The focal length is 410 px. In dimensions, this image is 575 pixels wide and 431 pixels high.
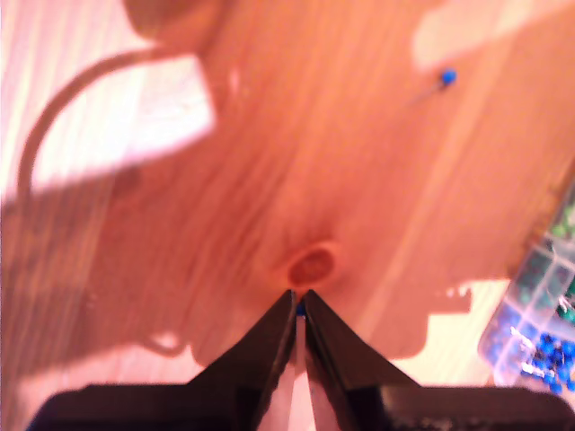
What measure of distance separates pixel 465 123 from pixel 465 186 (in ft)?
0.063

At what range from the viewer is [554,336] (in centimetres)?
13.4

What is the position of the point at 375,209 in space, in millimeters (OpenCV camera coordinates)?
(26, -3, 127)

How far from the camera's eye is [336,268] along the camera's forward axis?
13.1 cm

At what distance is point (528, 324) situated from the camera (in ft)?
0.412

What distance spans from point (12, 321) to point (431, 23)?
155 mm

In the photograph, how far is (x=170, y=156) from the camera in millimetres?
118

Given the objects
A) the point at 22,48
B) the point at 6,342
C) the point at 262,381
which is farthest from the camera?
the point at 6,342

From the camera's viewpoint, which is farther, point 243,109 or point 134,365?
point 134,365

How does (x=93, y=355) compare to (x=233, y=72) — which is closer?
(x=233, y=72)

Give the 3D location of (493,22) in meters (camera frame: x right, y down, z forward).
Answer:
(0.056, -0.054, 0.114)

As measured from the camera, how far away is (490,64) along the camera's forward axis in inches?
4.59

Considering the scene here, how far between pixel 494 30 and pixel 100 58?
0.357 ft

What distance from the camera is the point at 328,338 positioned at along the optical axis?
0.096 m

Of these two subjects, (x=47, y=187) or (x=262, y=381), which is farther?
(x=47, y=187)

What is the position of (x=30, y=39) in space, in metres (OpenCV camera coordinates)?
(-0.070, -0.047, 0.108)

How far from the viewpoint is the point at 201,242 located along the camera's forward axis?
0.126 metres

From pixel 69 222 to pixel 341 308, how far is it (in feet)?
0.291

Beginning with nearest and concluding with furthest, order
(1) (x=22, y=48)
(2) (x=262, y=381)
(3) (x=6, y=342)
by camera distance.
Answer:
(2) (x=262, y=381), (1) (x=22, y=48), (3) (x=6, y=342)

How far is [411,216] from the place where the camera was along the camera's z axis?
5.03 inches

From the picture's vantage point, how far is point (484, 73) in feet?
0.385

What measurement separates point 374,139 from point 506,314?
7.2 cm

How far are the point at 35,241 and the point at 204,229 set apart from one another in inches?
1.98
